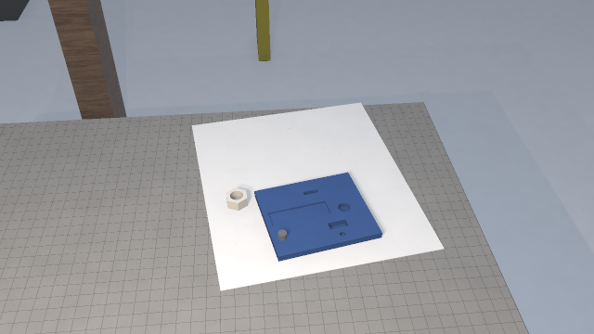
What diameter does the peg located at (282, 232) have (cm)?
1.3
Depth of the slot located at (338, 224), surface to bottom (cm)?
1.0
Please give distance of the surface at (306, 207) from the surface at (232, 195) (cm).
12.2
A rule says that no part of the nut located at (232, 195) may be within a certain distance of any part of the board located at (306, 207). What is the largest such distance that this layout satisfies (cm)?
1.4
